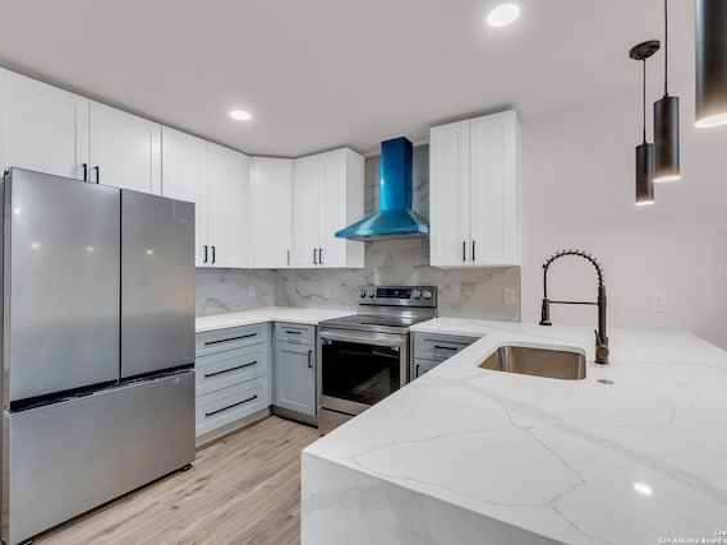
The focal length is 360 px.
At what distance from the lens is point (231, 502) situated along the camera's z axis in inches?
78.1

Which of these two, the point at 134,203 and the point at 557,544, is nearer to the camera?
the point at 557,544

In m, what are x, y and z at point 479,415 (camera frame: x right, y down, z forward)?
(0.29, 0.36, 0.91)

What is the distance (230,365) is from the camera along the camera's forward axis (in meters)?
2.74

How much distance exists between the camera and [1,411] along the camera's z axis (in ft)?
5.40

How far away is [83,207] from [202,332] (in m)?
1.07

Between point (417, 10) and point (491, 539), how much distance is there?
71.3 inches

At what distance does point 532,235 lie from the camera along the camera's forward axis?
2654 millimetres

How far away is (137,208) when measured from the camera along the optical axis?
2045 millimetres

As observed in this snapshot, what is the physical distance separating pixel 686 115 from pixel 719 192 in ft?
1.63

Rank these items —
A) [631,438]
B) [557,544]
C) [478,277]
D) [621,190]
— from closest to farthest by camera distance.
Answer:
1. [557,544]
2. [631,438]
3. [621,190]
4. [478,277]

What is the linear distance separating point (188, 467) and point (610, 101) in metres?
3.63

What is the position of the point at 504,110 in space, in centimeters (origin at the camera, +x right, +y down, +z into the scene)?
(96, -110, 247)

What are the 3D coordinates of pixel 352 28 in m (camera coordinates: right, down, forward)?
(-0.05, -1.12, 1.65)

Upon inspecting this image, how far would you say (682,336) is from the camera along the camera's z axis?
6.74 feet

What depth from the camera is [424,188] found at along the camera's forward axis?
3.10 metres

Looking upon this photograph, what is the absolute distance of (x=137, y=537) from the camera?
1.69 m

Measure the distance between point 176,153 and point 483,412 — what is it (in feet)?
9.14

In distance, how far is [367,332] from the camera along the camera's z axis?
2639mm

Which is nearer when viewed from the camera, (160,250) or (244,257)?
(160,250)

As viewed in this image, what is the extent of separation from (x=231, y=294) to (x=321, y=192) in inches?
51.7

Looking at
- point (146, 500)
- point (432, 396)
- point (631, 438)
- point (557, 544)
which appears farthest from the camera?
point (146, 500)

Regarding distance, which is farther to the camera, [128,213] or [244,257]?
[244,257]
